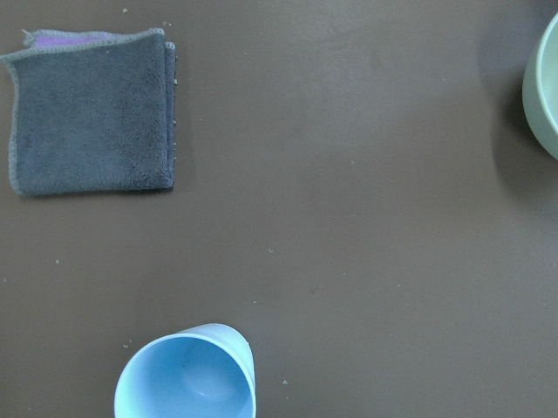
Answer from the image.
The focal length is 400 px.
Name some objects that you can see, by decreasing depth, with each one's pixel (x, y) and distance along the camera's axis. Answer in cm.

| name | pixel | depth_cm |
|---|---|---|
| gray folded cloth | [92, 111] | 31.2 |
| light blue cup | [203, 371] | 29.8 |

